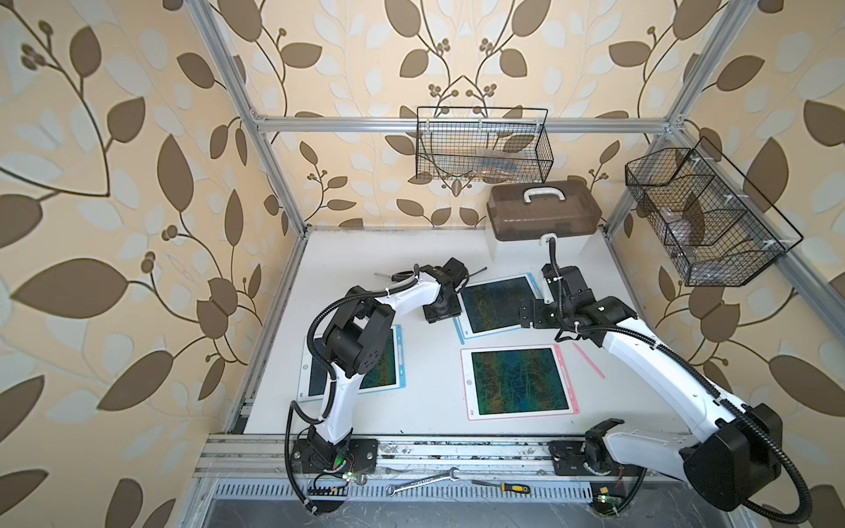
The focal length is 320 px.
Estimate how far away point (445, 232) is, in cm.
123.0
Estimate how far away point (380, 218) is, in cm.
123.7
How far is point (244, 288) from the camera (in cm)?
92.9
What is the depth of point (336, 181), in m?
1.104
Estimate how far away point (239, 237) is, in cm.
90.8
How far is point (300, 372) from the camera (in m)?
0.889
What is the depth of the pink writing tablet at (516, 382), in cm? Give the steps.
True size ≈ 29.1 cm
Edge pixels: (463, 385), (570, 379)
Size in the image = √((570 − 463)² + (385 − 379)²) = 107 px
Distance from the camera = focal length × true size ÷ size in the image = 320 × 29.1 ÷ 107 = 87.0 cm
